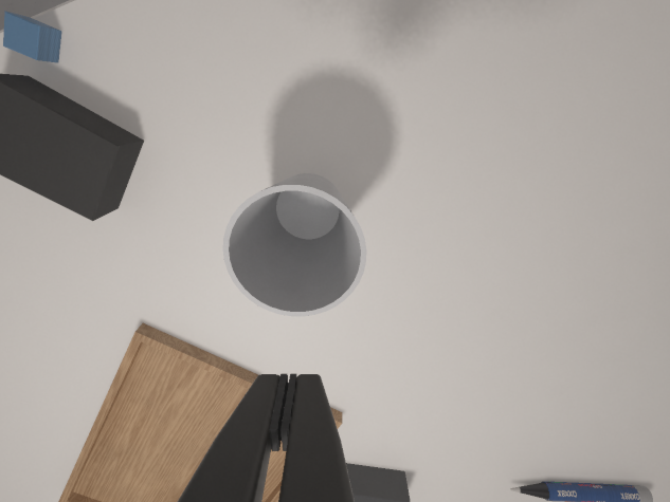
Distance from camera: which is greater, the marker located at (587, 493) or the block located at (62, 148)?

The marker

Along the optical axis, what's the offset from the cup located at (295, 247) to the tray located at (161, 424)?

3.6 inches

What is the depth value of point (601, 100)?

9.4 inches

